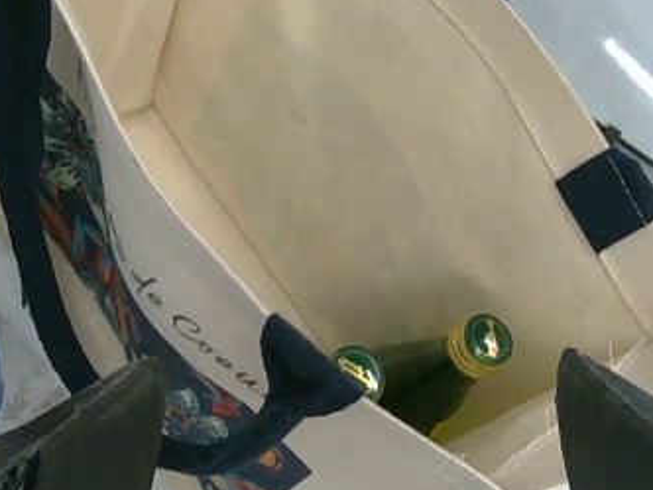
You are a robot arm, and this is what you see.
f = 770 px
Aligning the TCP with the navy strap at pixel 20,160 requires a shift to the left.
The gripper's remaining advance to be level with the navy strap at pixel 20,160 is 16 cm.
